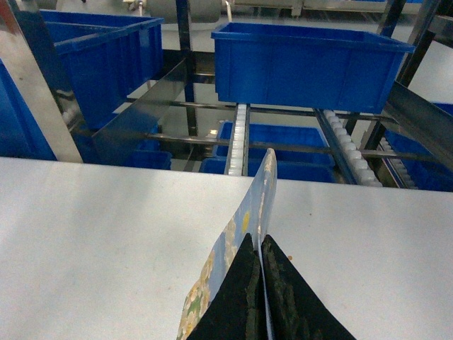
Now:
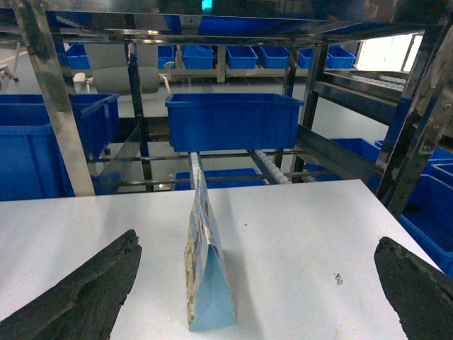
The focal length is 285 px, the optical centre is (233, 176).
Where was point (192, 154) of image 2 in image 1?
[240, 106]
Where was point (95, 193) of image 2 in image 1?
[83, 159]
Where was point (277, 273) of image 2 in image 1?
out of view
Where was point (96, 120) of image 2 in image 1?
[124, 48]
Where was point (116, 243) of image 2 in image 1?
on the gripper
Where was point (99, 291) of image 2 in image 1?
on the gripper
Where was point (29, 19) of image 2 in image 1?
out of view
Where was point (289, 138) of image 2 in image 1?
[377, 99]
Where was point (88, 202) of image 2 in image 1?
[68, 171]
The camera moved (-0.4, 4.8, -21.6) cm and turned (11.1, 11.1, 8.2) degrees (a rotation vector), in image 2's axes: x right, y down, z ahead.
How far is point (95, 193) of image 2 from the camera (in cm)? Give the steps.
Match in image 1: (83, 159)
Lens distortion: small
With the camera's turn undone = (83, 159) rotated by (-11.1, -11.1, -8.2) degrees = (3, 245)
Disparity in x = 3 - 95 = -92 px
Pixels from centre = 3 - 233 = -230 px
Depth = (focal length * move right - pixels from centre * move ahead) / disparity = (285 * (-0.4) - (-230) * (-21.6)) / (-92) = (-114 - 4968) / (-92) = -5082 / (-92) = 55.2 cm
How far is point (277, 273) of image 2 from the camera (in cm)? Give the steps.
Match in image 1: out of view, so can't triangulate
Depth: about 41.4 cm
